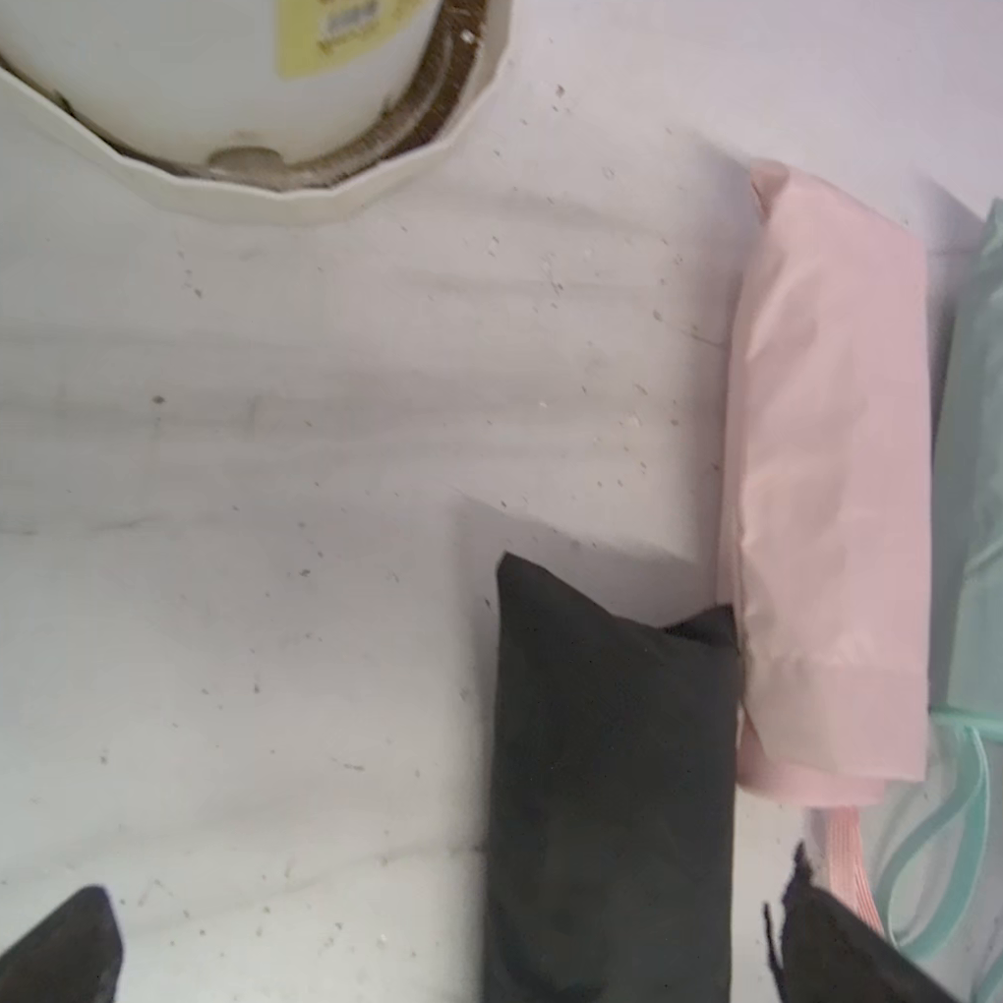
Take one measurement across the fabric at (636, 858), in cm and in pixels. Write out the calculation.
Actual size ≈ 6.4 cm
Edge pixels: (487, 852), (731, 862)
Size in pixels = √((731 − 487)² + (862 − 852)²) = 244 px
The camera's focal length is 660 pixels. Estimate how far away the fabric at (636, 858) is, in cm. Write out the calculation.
Distance from the camera = focal length × actual size ÷ size in pixels = 660 × 6.4 ÷ 244 = 17.3 cm
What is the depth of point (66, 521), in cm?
16.7
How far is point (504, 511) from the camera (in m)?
0.201
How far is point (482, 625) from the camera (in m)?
0.195
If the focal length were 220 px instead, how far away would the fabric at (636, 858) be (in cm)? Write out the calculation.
Distance from the camera = focal length × actual size ÷ size in pixels = 220 × 6.4 ÷ 244 = 5.8 cm
